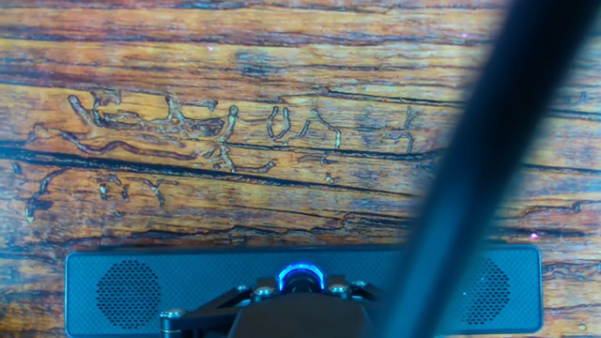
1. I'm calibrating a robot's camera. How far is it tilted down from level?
88°.
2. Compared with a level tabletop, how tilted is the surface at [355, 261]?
2°.
